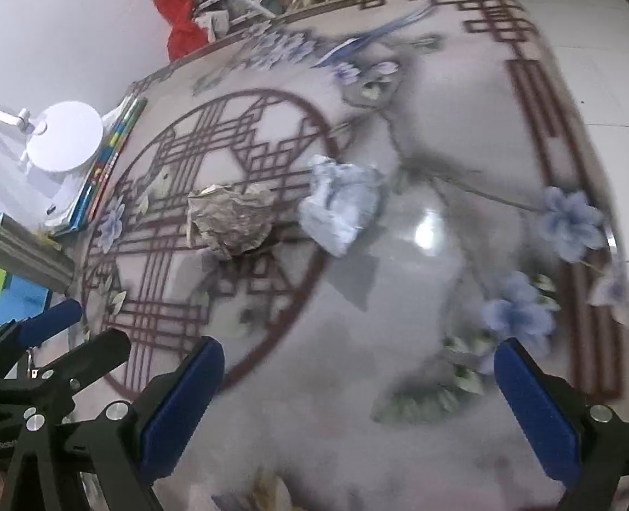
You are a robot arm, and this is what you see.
From where this photo was taken, how far away is pixel column 432, row 63?
1) 32.4 centimetres
2) 16.5 centimetres
-> 1)
Pick the nearer of pixel column 151, row 187 and pixel column 321, row 322.
1) pixel column 321, row 322
2) pixel column 151, row 187
-> 1)
camera to pixel column 161, row 130 distance pls
1) 27.7 centimetres
2) 50.6 centimetres
-> 2)
Is pixel column 490, row 354 nearer to the point the photo was taken from than pixel column 242, row 148?
1) No
2) Yes
-> 2)
How far into the scene is pixel column 552, row 365, counting from the camera?
1) 71.3 centimetres
2) 17.6 centimetres
3) 35.4 centimetres
-> 2)
How far apart are pixel column 161, row 130 and pixel column 490, row 354 in real space, point to point?
1) 56.4 centimetres
2) 108.1 centimetres
-> 1)
